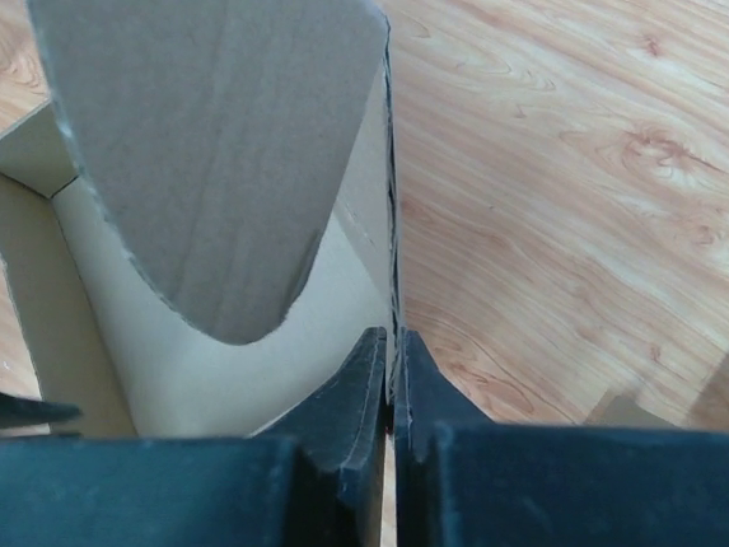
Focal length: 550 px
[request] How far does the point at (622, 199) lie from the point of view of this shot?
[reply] Its depth is about 32.6 cm.
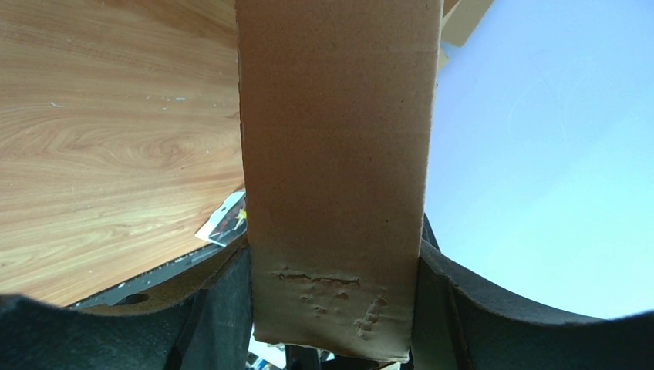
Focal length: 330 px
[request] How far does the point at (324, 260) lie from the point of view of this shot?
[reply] Its depth is about 10.5 cm.
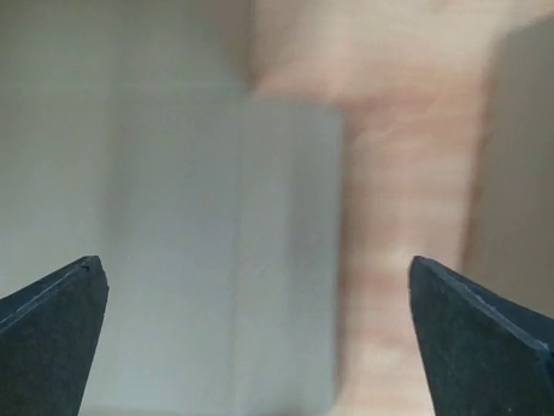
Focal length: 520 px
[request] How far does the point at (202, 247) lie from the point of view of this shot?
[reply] Its depth is about 28.7 cm.
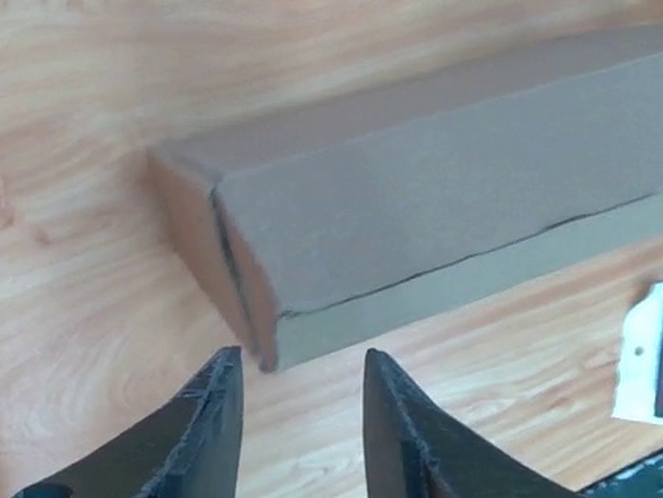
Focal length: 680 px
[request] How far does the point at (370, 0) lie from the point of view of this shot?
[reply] Its depth is about 41.5 cm.
